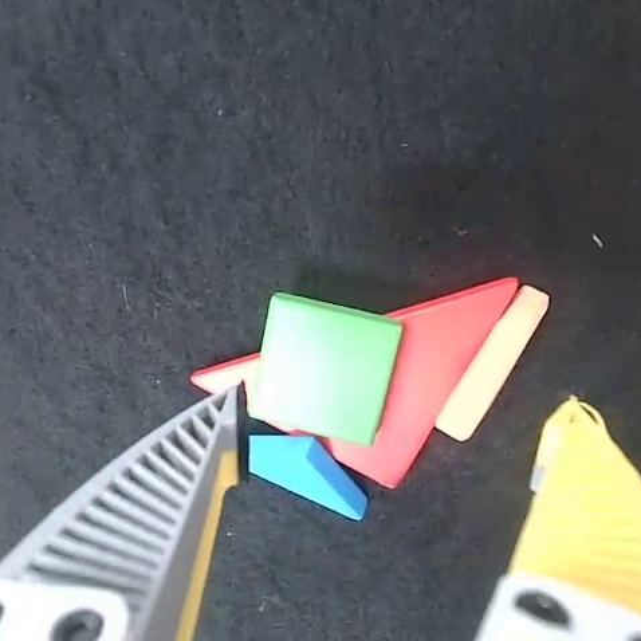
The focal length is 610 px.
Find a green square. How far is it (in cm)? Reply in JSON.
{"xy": [322, 366], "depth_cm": 15.8}
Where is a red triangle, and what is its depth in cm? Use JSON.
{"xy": [432, 358], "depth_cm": 16.2}
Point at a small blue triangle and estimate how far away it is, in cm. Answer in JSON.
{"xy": [309, 471], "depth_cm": 16.9}
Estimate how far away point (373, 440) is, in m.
0.16
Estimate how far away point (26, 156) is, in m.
0.18
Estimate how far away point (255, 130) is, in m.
0.17
